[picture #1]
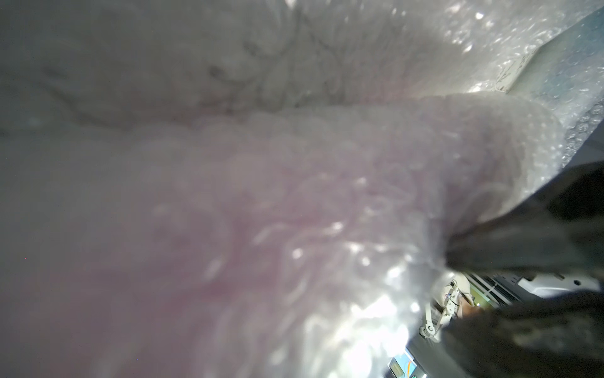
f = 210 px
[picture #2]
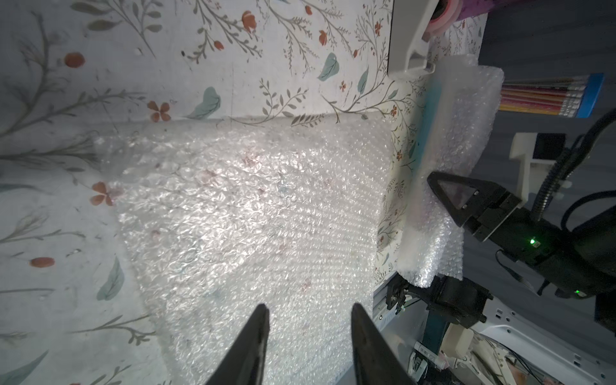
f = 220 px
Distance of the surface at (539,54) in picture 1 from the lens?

22 cm from the camera.

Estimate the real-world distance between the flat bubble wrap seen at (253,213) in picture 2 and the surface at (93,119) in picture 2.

Estimated: 12 cm.

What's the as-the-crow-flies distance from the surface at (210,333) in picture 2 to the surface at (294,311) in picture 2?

Roughly 10 cm.

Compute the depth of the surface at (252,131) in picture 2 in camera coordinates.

About 18 cm from the camera.

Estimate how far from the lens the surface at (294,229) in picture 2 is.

I'd estimate 23 cm.

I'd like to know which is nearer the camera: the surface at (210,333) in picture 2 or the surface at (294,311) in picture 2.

Pretty sure it's the surface at (210,333) in picture 2.

